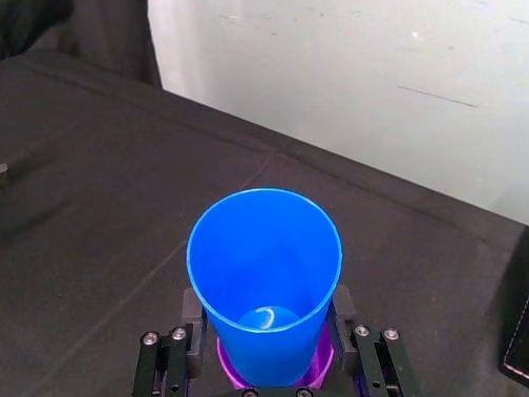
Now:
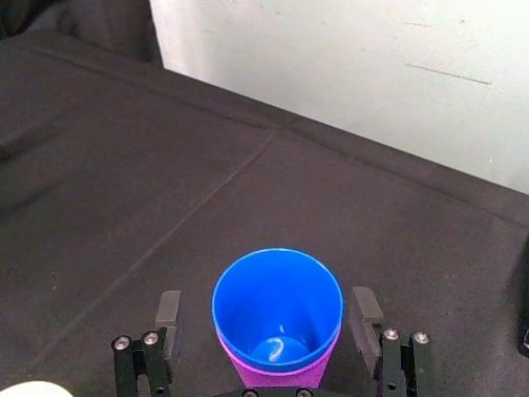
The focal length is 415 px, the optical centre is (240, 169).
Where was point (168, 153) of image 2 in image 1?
[168, 176]
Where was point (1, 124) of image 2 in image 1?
[5, 145]
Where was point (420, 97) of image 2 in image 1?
[411, 117]
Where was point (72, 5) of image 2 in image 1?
[74, 25]
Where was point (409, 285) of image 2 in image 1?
[398, 306]
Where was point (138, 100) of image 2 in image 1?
[138, 122]
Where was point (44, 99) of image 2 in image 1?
[47, 119]
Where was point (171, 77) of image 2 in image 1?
[170, 98]
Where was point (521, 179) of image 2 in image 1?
[507, 197]
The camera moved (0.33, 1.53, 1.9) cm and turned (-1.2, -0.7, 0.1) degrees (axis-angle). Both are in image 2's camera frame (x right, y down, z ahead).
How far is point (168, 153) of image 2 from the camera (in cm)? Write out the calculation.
Same point in image 1: (168, 176)
Lens distortion: small
Corrected for the turn = (168, 176) rotated by (1.2, 0.7, -0.1) degrees = (173, 167)
Shift in y = 167 − 153 = 14 px
Pixels from centre = 167 − 169 = -2 px
Depth = (focal length × move down − pixels from centre × move ahead) / shift = (415 × 1.53 − (-2) × 1.9) / 14 = (634.95 − (-3.8)) / 14 = 638.75 / 14 = 45.6 cm
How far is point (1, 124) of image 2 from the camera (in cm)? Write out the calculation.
Same point in image 1: (5, 145)
Lens distortion: small
Corrected for the turn = (5, 145) rotated by (1.2, 0.7, -0.1) degrees = (11, 137)
Shift in y = 137 − 124 = 13 px
Pixels from centre = 137 − 169 = -32 px
Depth = (focal length × move down − pixels from centre × move ahead) / shift = (415 × 1.53 − (-32) × 1.9) / 13 = (634.95 − (-60.8)) / 13 = 695.75 / 13 = 53.5 cm
